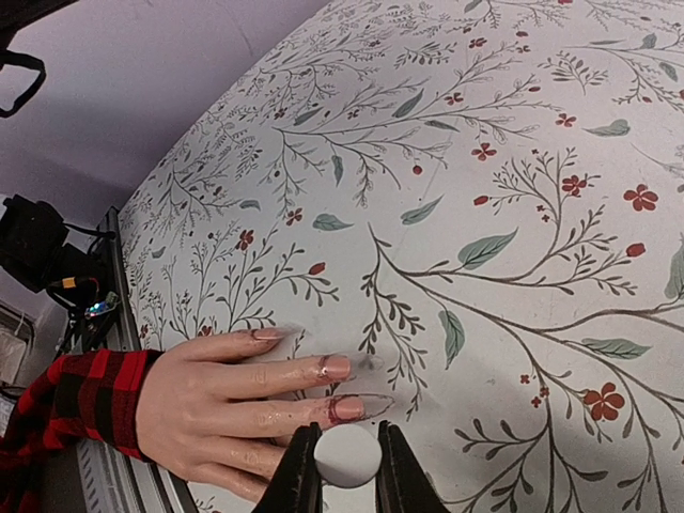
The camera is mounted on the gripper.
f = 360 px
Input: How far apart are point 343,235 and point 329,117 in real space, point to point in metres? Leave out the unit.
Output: 0.137
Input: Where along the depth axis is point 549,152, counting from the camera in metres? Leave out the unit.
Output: 0.171
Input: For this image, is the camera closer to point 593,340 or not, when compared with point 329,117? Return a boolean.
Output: true
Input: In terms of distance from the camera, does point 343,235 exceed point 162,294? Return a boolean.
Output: false
